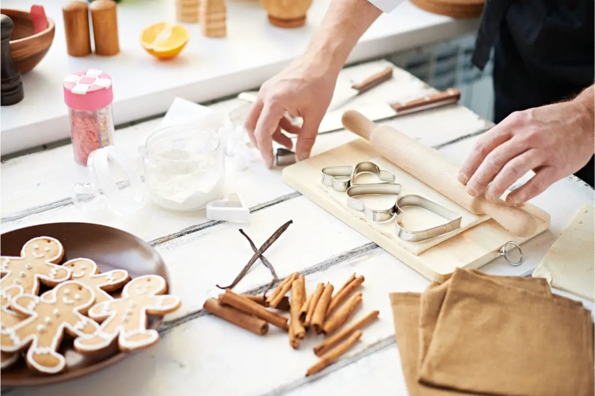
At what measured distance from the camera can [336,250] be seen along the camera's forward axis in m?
1.07

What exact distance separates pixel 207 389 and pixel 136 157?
607mm

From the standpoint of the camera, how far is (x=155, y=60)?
61.7 inches

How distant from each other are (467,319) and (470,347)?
5 centimetres

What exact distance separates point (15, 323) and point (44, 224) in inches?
8.4

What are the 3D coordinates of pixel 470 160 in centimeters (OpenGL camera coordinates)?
(29, 6, -110)

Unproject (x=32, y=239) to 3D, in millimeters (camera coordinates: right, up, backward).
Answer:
(-396, -62, -965)

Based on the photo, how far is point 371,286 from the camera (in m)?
1.00

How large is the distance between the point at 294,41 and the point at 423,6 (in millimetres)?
424

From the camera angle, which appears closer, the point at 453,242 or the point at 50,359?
the point at 50,359

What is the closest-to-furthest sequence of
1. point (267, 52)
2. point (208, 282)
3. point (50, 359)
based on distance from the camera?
point (50, 359) < point (208, 282) < point (267, 52)

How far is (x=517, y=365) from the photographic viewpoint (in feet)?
2.73

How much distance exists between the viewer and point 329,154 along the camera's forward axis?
1275 mm

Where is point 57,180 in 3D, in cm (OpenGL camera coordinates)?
(-45, 3, -122)

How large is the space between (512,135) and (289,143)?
44 centimetres

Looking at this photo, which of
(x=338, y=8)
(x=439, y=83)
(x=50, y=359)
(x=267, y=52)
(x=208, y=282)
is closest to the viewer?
(x=50, y=359)

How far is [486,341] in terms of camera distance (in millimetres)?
861

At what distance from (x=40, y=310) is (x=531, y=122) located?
795mm

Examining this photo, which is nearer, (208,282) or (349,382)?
(349,382)

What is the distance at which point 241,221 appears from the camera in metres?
1.13

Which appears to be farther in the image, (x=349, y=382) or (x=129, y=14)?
(x=129, y=14)

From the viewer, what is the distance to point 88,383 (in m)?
0.83

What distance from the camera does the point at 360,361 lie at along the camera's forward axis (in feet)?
2.87
